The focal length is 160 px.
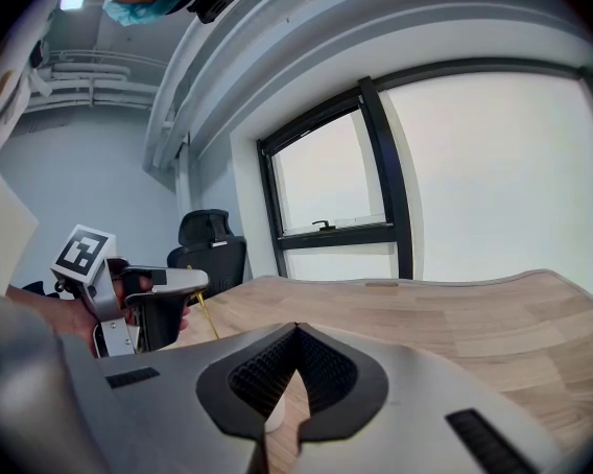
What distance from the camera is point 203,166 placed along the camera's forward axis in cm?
135.1

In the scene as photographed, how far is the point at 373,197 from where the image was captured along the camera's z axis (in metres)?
0.81

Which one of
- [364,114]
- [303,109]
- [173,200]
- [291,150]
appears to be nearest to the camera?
[364,114]

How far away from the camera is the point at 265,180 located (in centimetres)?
118.6

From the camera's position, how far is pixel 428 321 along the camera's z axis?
25.7 centimetres

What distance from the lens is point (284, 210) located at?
121.4 cm

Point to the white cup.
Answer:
(276, 423)

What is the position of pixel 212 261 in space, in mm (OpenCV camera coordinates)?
(-446, 127, 778)

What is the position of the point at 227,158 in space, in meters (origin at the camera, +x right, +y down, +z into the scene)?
(-0.509, -0.580, 1.047)

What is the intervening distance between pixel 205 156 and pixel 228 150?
1.594ft

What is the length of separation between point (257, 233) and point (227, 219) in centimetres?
25.8

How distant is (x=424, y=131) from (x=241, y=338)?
3.410 ft

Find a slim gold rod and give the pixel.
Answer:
(208,314)

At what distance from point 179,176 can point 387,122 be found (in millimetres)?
1648

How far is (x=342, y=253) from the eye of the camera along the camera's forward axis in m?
0.96

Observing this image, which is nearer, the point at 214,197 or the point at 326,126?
the point at 326,126

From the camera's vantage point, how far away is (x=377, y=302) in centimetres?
40.0

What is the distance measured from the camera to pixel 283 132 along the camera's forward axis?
1.05 m

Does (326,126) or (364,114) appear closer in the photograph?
(364,114)
